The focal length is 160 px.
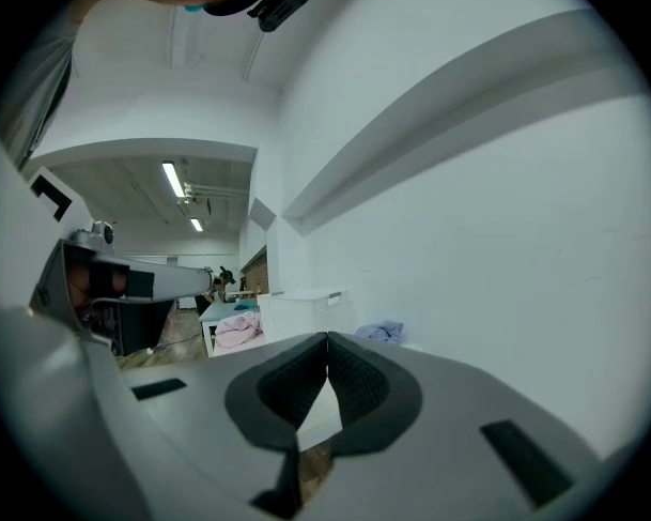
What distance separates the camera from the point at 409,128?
1.318ft

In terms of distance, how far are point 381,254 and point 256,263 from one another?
9.540 ft

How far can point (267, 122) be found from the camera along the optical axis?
1.193 m

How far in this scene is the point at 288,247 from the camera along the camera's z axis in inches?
43.21

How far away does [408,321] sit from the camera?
0.486 meters

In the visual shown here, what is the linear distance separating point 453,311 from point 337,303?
0.385 m

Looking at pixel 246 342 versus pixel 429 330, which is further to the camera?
pixel 246 342

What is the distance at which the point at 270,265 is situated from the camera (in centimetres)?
125.7

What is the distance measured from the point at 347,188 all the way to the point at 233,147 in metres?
1.108

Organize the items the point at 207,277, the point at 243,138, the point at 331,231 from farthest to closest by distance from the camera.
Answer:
the point at 243,138 > the point at 331,231 > the point at 207,277

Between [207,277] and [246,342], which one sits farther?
[246,342]

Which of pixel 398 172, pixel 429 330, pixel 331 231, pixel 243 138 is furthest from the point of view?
pixel 243 138

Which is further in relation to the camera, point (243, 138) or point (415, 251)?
point (243, 138)

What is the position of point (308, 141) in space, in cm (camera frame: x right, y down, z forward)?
(-9.1, -61.7, 72.2)

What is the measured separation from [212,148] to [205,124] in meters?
0.221

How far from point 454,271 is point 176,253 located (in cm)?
648.8

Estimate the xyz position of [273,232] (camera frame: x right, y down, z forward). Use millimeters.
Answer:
(-397, -209, 1179)

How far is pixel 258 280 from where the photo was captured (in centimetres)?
289.0

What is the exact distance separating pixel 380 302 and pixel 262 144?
1.390 m

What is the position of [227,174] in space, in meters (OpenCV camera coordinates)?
(-1.970, -1.694, 2.701)

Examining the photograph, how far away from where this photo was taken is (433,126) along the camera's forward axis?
14.04 inches

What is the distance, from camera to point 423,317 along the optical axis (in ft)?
1.452

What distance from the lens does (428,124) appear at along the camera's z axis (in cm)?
36.8
